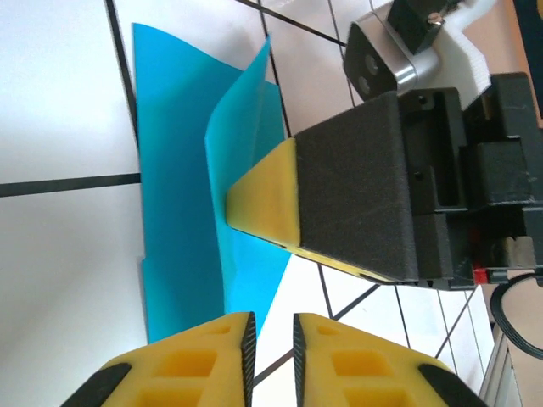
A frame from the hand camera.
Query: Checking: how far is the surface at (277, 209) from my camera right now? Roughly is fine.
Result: 11 cm
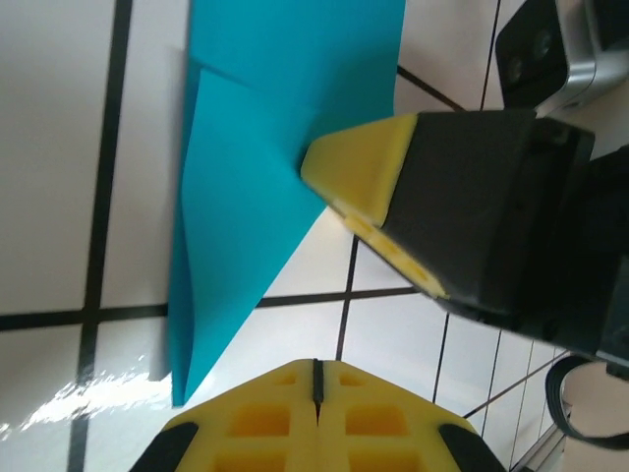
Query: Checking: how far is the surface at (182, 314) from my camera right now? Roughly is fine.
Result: 11 cm
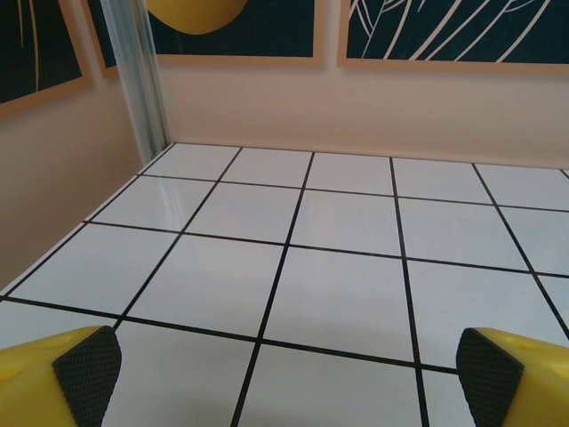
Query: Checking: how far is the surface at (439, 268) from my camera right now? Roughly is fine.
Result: 28 cm
